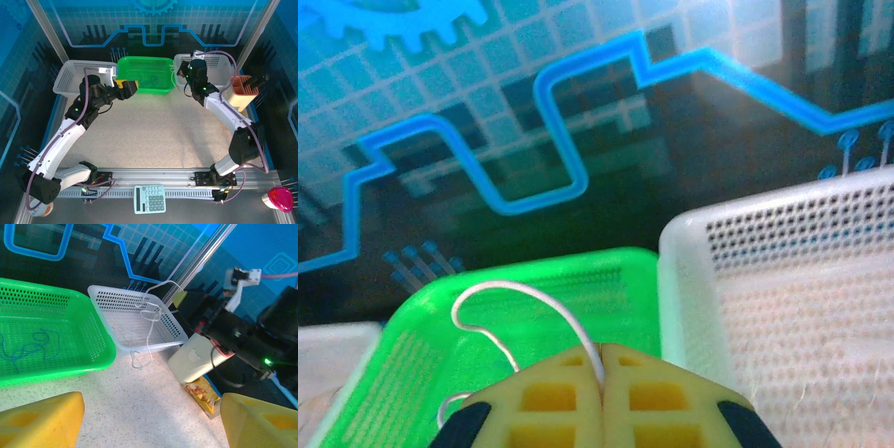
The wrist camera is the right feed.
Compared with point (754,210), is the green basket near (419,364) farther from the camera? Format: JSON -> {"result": true}
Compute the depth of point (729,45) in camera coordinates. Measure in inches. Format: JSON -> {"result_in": 12.8}
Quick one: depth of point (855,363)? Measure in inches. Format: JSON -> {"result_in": 13.1}
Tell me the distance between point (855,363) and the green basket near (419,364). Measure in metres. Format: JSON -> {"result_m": 0.494}
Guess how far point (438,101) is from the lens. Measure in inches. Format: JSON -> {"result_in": 14.8}
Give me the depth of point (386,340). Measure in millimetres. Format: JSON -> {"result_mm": 450}
